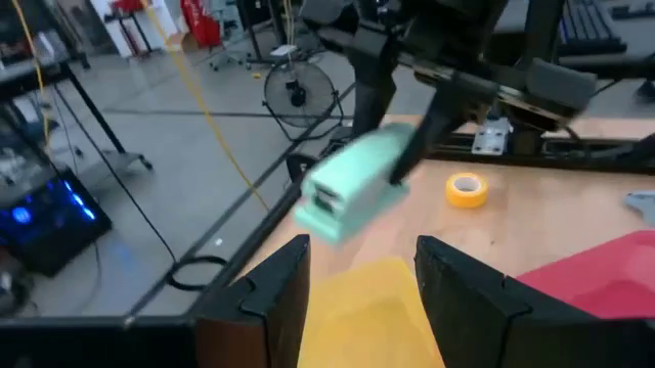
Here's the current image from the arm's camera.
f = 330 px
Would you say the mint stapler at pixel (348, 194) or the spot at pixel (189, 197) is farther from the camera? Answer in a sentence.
From the camera's viewpoint, the farther of the mint stapler at pixel (348, 194) and the spot at pixel (189, 197) is the spot at pixel (189, 197).
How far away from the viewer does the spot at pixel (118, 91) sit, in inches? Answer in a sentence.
The distance between the lens and the spot at pixel (118, 91) is 193.4 inches.
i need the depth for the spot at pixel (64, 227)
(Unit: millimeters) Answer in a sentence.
The distance from the camera to the spot at pixel (64, 227) is 1949 millimeters.
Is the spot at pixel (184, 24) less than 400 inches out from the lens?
yes
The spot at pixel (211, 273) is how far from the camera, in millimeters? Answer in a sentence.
The spot at pixel (211, 273) is at a depth of 1584 millimeters.
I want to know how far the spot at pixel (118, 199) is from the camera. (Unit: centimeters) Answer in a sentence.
In camera coordinates, the spot at pixel (118, 199) has a depth of 246.7 centimeters.
